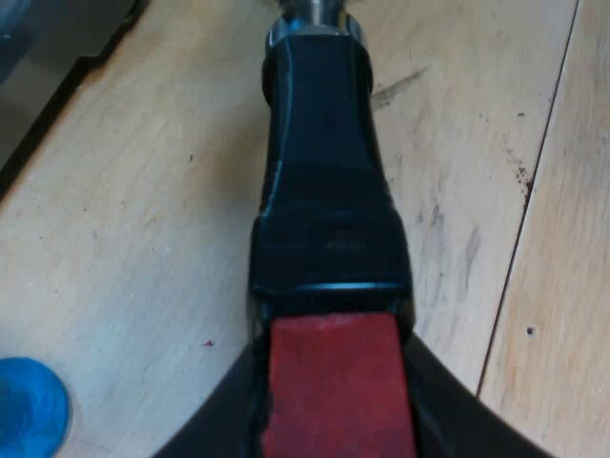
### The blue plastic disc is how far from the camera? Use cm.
23.2

